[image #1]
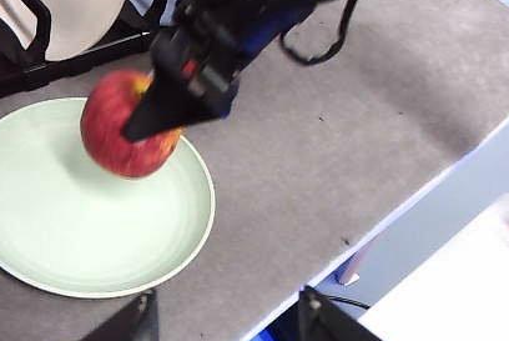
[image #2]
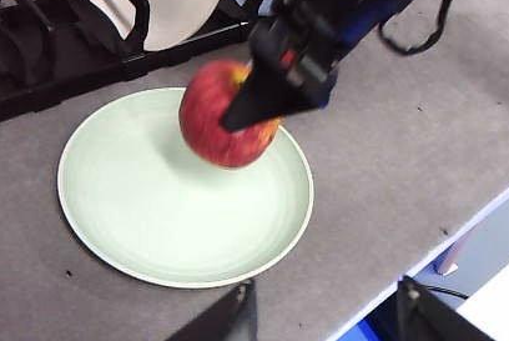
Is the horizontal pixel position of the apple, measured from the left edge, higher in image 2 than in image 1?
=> Yes
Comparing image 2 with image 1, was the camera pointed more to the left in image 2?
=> Yes
